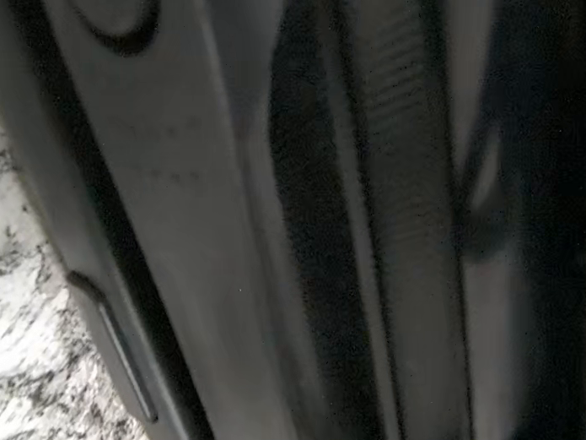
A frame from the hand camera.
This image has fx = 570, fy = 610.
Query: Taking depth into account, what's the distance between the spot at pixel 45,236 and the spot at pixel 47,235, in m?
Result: about 0.002 m
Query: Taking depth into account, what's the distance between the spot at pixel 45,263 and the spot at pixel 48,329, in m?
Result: about 0.016 m
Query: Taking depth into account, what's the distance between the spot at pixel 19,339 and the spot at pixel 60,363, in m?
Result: about 0.015 m
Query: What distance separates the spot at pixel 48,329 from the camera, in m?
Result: about 0.135 m
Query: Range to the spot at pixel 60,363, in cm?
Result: about 13.9 cm
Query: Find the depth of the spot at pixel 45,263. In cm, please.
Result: about 13.1 cm
